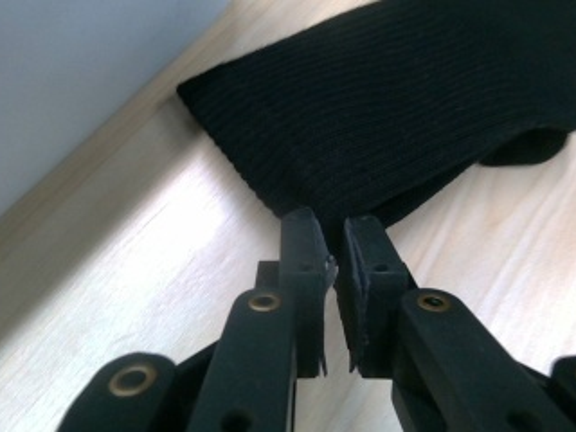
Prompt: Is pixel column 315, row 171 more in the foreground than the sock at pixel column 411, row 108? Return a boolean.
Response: True

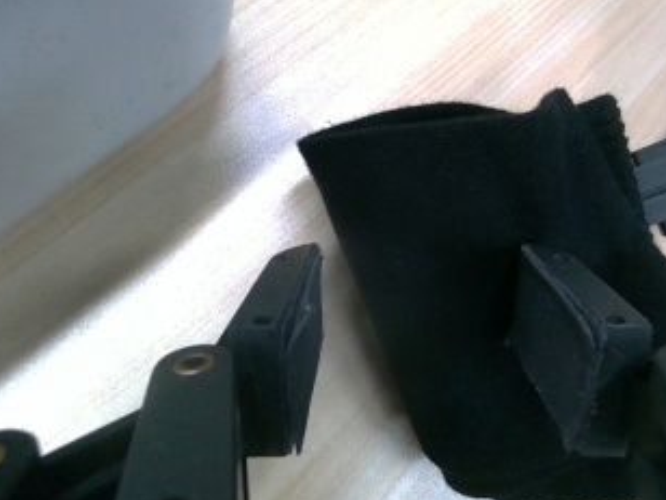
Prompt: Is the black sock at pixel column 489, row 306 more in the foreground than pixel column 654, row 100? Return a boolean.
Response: True

